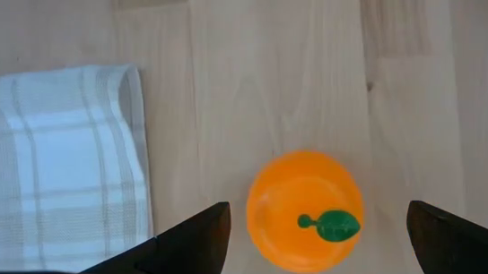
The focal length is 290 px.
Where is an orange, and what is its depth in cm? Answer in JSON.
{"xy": [304, 210], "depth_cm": 10.8}
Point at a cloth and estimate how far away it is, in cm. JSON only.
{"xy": [68, 166], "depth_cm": 15.3}
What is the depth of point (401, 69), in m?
0.151
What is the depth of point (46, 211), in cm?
15.4
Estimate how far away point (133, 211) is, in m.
0.151
